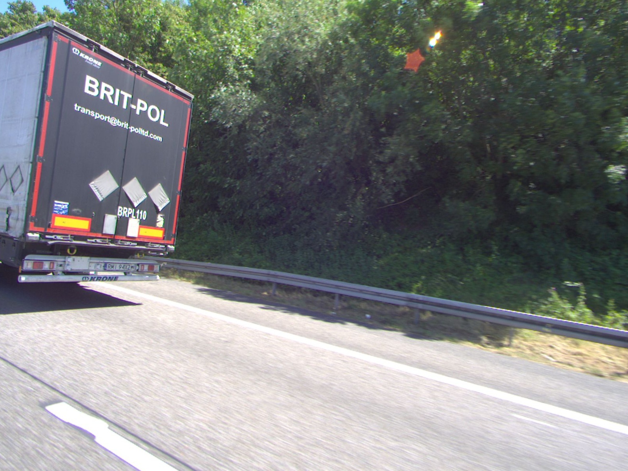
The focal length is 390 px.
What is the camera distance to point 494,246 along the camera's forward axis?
12.1 m

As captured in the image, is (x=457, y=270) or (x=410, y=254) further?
(x=410, y=254)

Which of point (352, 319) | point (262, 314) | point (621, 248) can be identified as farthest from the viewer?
point (621, 248)

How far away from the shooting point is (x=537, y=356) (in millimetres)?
7555

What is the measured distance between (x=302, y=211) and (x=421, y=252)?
7196 millimetres

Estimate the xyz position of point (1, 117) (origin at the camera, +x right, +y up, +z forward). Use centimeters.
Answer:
(-472, 171, 573)

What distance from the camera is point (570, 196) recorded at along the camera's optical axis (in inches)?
427

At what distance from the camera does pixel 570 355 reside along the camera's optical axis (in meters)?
8.16

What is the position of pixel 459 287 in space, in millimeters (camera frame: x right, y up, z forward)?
(4160, -1419, 11180)

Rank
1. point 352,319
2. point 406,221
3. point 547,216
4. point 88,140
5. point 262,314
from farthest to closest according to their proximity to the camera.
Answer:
1. point 406,221
2. point 547,216
3. point 352,319
4. point 262,314
5. point 88,140

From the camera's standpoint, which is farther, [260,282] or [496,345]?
[260,282]

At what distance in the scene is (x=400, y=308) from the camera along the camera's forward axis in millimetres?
10982

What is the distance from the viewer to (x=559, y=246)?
37.9 feet

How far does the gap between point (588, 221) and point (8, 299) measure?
576 inches

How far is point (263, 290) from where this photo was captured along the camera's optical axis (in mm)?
12325

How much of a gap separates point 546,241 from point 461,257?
7.62 ft

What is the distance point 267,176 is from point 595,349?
12.8 metres

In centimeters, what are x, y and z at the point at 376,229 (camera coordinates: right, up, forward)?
(247, 21, 1559)

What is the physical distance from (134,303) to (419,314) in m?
6.28

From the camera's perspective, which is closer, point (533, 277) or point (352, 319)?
point (352, 319)

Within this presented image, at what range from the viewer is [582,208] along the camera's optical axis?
34.5 ft

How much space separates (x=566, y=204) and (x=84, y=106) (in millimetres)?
11367

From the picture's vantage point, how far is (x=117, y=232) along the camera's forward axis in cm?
512
